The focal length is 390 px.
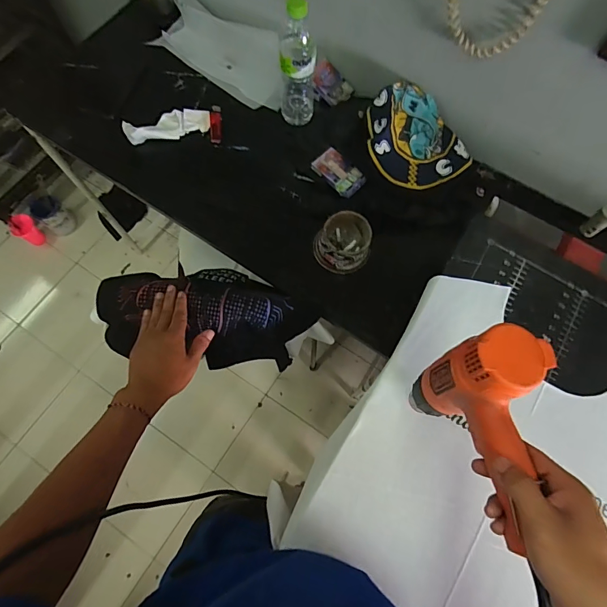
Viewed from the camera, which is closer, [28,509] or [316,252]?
[28,509]

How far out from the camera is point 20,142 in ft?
6.008

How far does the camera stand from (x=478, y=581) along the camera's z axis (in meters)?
0.486

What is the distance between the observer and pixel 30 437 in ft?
4.788

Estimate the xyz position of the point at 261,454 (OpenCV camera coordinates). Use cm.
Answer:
(-15.3, 55.6, 142.7)

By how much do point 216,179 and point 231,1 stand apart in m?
0.406

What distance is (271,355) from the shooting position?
2.325 ft

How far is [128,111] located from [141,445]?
3.357ft

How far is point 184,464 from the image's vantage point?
4.451ft

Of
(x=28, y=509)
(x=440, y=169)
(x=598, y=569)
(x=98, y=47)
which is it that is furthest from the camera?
(x=98, y=47)

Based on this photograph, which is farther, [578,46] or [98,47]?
[98,47]

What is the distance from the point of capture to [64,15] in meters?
1.253

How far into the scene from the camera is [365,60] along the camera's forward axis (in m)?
0.779

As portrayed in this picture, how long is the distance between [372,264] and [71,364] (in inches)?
52.57

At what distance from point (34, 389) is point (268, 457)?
908 mm

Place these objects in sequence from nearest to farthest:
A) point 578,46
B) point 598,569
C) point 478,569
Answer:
point 598,569 < point 478,569 < point 578,46

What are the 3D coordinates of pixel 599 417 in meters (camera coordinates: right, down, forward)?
(0.419, 0.162, 0.551)

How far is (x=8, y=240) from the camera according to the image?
5.718 ft

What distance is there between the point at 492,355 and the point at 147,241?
156.6cm

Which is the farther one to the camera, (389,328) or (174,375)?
(389,328)

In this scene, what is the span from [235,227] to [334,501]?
508mm

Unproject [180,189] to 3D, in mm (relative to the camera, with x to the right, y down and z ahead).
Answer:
(-247, -228, 783)

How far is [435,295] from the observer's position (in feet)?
1.937
